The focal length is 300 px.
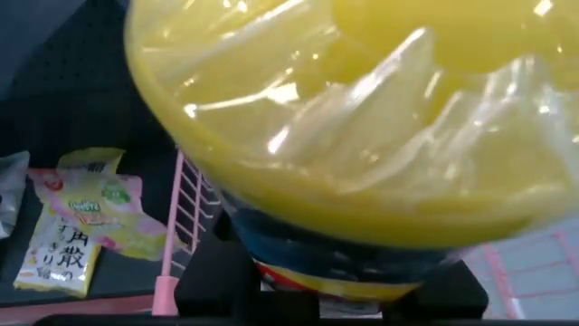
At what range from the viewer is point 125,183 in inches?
14.52

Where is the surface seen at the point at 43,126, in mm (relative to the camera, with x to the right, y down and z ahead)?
(-453, -72, 550)

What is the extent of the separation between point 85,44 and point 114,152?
0.257m

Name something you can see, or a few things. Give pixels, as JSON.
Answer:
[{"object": "lid", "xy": [363, 118]}]

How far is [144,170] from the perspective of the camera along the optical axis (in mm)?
587

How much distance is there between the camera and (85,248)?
509mm

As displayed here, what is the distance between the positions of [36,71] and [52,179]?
18.2 centimetres

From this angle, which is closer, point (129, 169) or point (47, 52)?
point (47, 52)

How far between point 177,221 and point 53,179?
0.660 ft

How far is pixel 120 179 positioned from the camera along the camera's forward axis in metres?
0.369

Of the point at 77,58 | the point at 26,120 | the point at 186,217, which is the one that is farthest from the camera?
the point at 26,120

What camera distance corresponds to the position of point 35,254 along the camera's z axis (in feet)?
1.661

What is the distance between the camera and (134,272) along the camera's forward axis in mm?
502

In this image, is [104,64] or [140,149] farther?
[140,149]

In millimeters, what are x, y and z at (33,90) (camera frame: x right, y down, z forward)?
(-410, -121, 477)

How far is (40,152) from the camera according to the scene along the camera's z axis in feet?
2.042

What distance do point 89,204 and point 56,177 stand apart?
0.054 m

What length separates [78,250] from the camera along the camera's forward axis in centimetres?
50.7
